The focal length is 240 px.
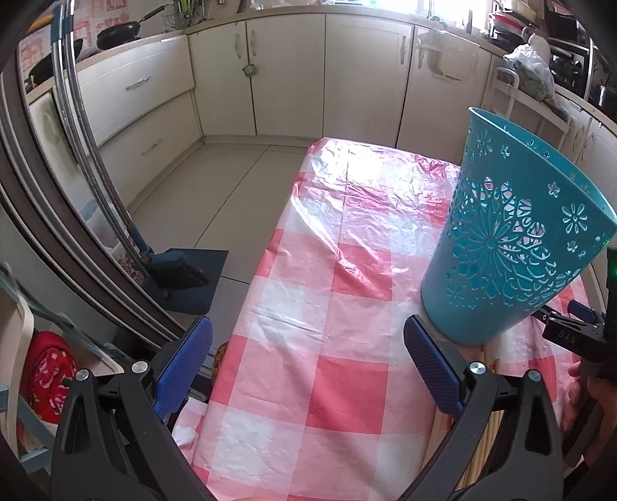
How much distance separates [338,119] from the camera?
104.4 cm

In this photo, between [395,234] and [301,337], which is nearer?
[301,337]

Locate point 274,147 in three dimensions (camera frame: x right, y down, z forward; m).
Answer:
(-0.183, -0.590, 1.258)

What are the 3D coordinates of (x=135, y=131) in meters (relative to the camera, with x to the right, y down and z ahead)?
(-0.758, -0.526, 0.753)

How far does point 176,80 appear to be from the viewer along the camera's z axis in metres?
0.839

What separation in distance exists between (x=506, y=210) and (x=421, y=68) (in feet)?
3.556

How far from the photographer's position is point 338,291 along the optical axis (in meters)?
0.209

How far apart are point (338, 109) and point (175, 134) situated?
0.863 m

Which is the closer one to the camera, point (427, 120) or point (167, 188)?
point (427, 120)

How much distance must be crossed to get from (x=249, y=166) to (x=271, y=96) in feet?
1.269

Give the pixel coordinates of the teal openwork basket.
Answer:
(513, 246)

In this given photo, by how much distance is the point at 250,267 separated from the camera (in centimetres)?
76.3

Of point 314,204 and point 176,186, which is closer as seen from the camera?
point 314,204

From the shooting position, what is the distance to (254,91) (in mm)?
997

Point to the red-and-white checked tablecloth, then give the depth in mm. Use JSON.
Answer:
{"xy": [347, 293], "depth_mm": 208}

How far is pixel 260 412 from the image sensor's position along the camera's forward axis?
14.0 cm

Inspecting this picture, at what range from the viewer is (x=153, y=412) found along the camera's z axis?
0.143ft

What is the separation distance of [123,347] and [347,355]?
64.3cm

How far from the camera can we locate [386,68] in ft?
2.556
